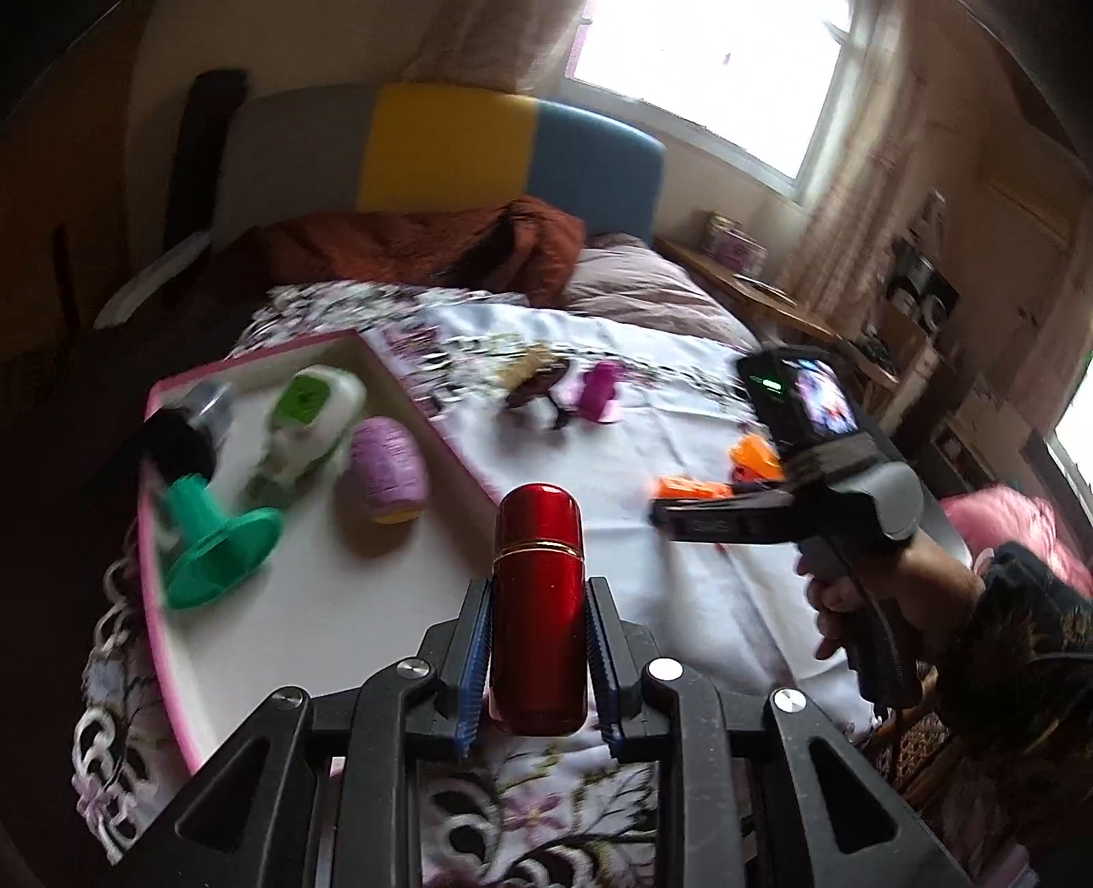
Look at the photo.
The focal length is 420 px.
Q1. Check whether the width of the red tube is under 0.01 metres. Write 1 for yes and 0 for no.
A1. 0

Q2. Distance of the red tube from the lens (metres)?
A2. 0.093 metres

